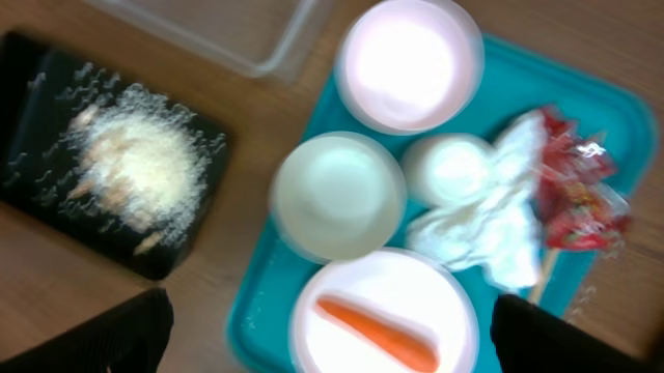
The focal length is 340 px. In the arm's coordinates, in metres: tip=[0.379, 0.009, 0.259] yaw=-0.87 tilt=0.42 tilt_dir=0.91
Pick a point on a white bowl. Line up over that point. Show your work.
White bowl: pixel (339, 184)
Where the gripper would land: (354, 208)
Offset right in the image ~ -0.015 m
Offset up in the image ~ 0.024 m
Image right, in the arm's axes = (cos(yaw), sin(yaw)) = (cos(-0.87), sin(-0.87)) = (0.645, -0.764)
Image up, in the arm's axes = (-sin(yaw), cos(yaw)) = (0.764, 0.645)
Move = offset right * image right + offset up * image up = -0.015 * (0.645, -0.764) + 0.024 * (0.764, 0.645) = (0.009, 0.027) m
Target = tip + move = (0.379, 0.009) + (0.009, 0.027) = (0.388, 0.036) m
Length of the move = sqrt(0.009**2 + 0.027**2) = 0.028 m
Lined up already (within 0.02 m)? 0.028 >= 0.02, so no
